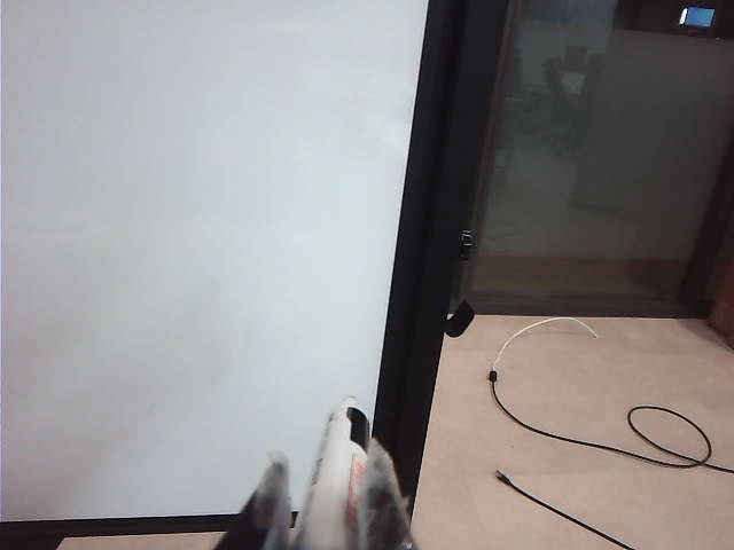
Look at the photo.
Can you tell if the point at (32, 529) is more than 0.6 metres away from the camera? (yes/no)
no
nearer the camera? the point at (543, 222) or the point at (260, 250)
the point at (260, 250)
How far does the point at (678, 70) lie from the point of view of this shot?
About 1.95 metres.
the depth at the point at (526, 523)?
It's about 1.24 metres away.
What's the camera depth reading for the point at (707, 515)?
Looks like 1.31 metres.
Is the camera more than 4.7 metres away from the point at (543, 171)? (yes/no)
no
